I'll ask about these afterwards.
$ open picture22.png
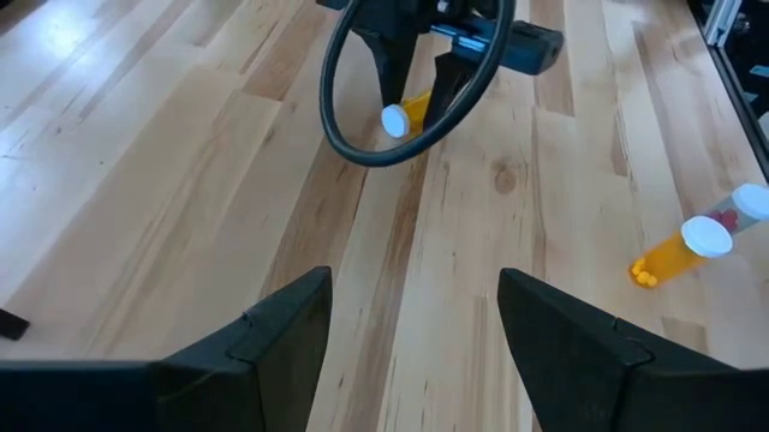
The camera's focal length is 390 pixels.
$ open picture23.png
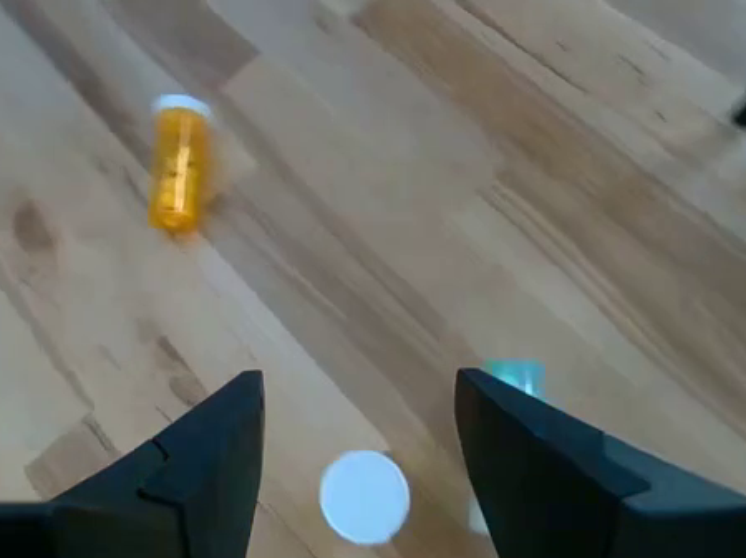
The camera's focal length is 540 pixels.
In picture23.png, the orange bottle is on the left.
